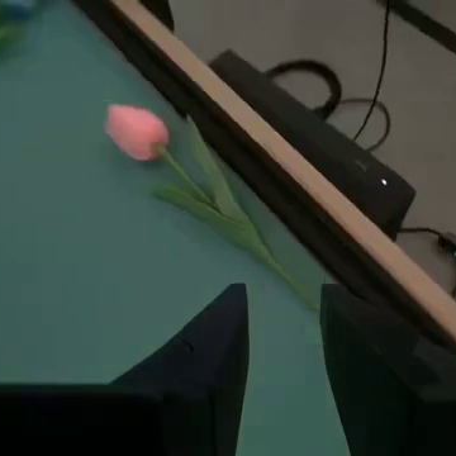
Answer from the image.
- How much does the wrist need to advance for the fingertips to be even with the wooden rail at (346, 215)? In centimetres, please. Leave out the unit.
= 13.5
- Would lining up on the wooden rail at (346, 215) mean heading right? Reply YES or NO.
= YES
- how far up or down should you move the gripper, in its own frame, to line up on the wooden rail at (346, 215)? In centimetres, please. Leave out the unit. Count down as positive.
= 2.2
